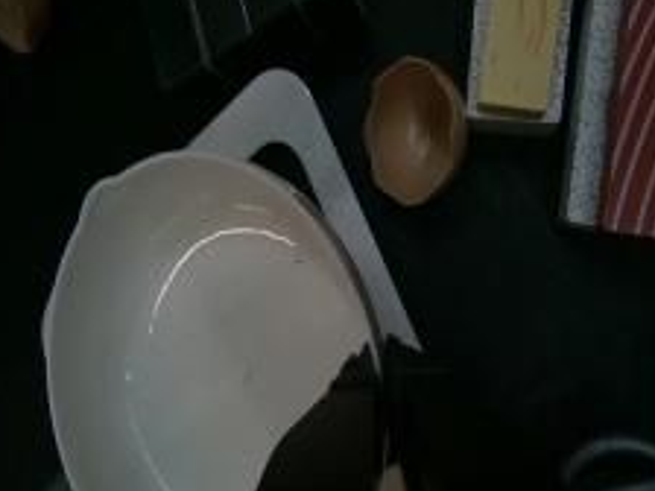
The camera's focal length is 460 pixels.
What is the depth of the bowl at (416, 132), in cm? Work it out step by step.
True size ≈ 4.0 cm
Edges: (365, 121), (466, 142)
Apparent size = √((466 - 365)² + (142 - 121)²) = 103 px
Depth = focal length · true size / apparent size = 460 · 4.0 / 103 = 17.9 cm
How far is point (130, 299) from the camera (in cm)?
15.8
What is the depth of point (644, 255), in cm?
17.9
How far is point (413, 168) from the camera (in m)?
0.187
